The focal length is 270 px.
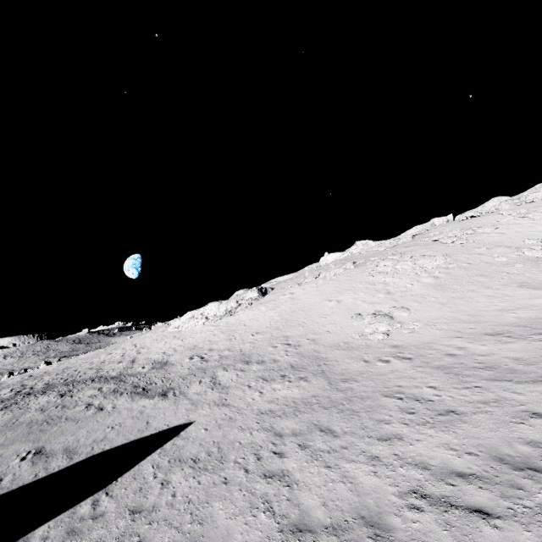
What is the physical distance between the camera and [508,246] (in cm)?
2770

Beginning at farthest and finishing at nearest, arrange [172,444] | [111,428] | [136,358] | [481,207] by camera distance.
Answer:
[481,207]
[136,358]
[111,428]
[172,444]

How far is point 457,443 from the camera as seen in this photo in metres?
8.28

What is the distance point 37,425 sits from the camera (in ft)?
50.6

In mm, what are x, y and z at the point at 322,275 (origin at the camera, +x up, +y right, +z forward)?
(-634, 6978, 36906)

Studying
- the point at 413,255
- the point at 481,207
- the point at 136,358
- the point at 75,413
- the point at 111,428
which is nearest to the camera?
the point at 111,428

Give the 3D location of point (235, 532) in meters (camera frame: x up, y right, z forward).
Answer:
(-6.79, -0.91, 7.04)

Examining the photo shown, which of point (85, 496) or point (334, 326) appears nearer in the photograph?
point (85, 496)

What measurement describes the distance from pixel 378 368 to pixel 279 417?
6.03 m

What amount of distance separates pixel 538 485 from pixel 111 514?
1172 centimetres

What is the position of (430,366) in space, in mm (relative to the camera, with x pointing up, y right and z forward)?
(-4774, 7998, 13578)

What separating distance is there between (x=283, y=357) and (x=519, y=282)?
18.7 metres

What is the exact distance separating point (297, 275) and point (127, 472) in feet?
125

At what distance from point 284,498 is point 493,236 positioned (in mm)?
36967

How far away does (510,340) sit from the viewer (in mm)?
14102

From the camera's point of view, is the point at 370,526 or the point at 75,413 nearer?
the point at 370,526

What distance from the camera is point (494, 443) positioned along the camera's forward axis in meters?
7.93

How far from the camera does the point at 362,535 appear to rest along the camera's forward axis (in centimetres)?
626

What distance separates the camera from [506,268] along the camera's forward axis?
76.1 feet

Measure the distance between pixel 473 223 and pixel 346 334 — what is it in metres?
31.9

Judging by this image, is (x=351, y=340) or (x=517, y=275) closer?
(x=351, y=340)

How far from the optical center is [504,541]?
5414 mm

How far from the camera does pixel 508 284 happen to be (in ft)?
67.8
